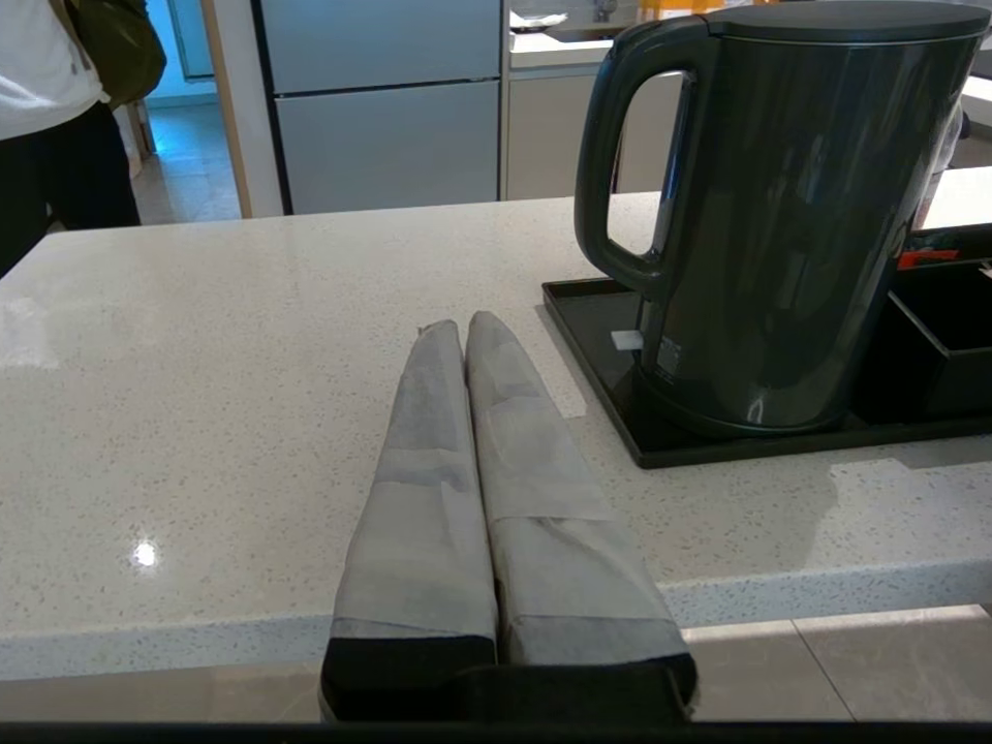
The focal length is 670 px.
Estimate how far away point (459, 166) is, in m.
2.092
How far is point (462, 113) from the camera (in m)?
2.005
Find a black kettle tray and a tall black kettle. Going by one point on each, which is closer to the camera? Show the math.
Black kettle tray: pixel (596, 363), depth ≈ 52.0 cm
Tall black kettle: pixel (781, 206), depth ≈ 35.8 cm
Depths: 35.8 < 52.0
Answer: tall black kettle
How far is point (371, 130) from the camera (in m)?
2.011
